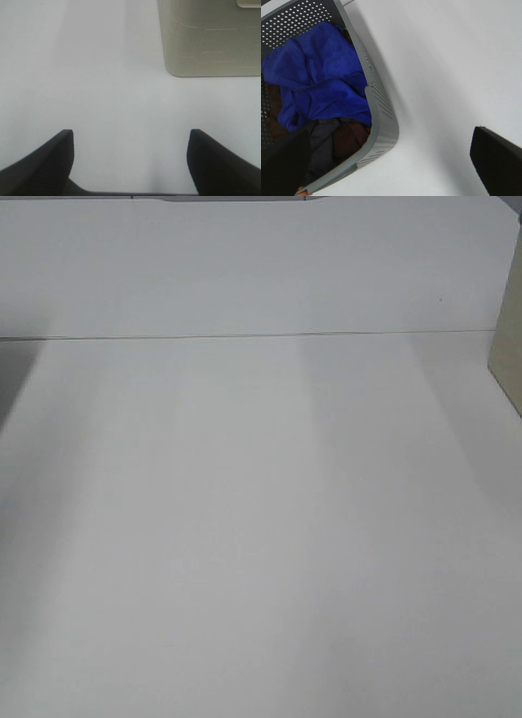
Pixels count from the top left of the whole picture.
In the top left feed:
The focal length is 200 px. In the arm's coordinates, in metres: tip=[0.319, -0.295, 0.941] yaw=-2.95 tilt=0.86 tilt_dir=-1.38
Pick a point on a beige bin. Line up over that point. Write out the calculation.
Beige bin: at (212, 41)
Where the gripper would land: (127, 180)
Offset right in the picture: about 0.131 m
Offset up in the picture: about 0.191 m
Picture right, in the arm's axes = (cos(yaw), sin(yaw)) = (cos(-2.95), sin(-2.95)) = (-0.982, -0.190)
Picture up, in the arm's axes = (-sin(yaw), cos(yaw)) = (0.190, -0.982)
Move = offset right * picture right + offset up * picture up = 0.131 * (-0.982, -0.190) + 0.191 * (0.190, -0.982) = (-0.092, -0.212) m
Goal = tip + move = (0.319, -0.295) + (-0.092, -0.212) = (0.227, -0.507) m
Length of the move = sqrt((-0.092)^2 + (-0.212)^2) = 0.231 m
Lined up to begin with (within 0.02 m)? 0.231 >= 0.02, so no
